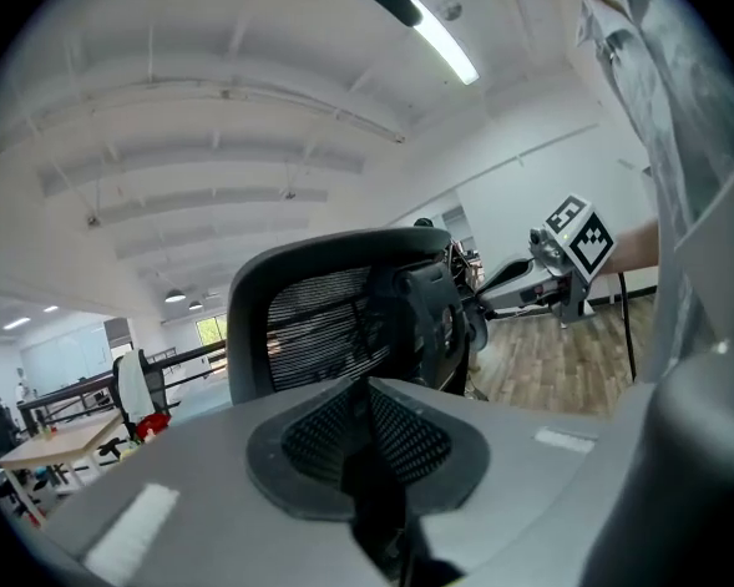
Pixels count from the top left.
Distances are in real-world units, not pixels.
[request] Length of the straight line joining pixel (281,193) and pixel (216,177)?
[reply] Approximately 1.47 m.
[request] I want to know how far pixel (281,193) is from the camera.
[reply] The depth is 3.74 m.
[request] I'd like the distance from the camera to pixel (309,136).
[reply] Roughly 2.49 m from the viewpoint.
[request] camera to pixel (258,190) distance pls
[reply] Roughly 3.36 m.
